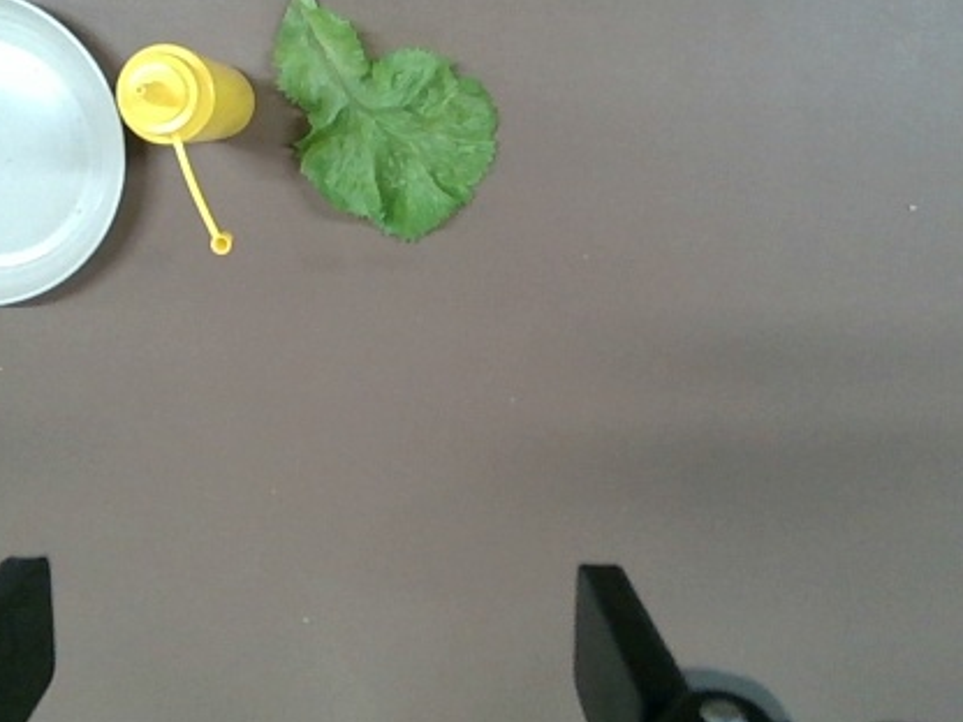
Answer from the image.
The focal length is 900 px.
How should the TCP move, along its own three axes, to reach the green lettuce leaf? Reply in plain English.
Answer:
2.6 centimeters right, 8.1 centimeters up and 40.8 centimeters forward in the hand's frame.
If the end effector should aim straight at the yellow squeeze bottle, what in-plane move is needed? Reply in plain English.
Answer:
Jog 8.1 centimeters left and 10.5 centimeters up.
Tell me how much farther the gripper must advance to line up with the yellow squeeze bottle. Reply in plain English.
Answer:
27.6 centimeters along the approach axis.
